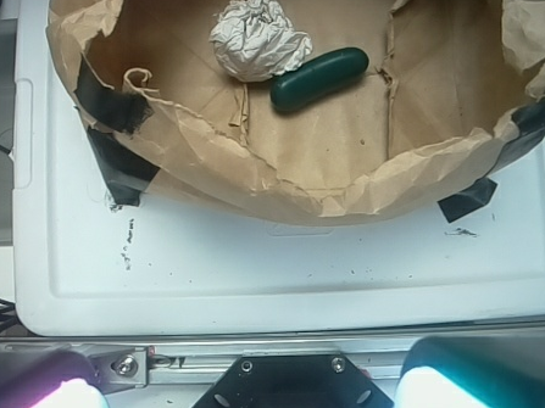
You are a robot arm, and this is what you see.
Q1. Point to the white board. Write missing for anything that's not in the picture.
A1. <294, 266>

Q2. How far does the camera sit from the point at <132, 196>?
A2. 26.0 centimeters

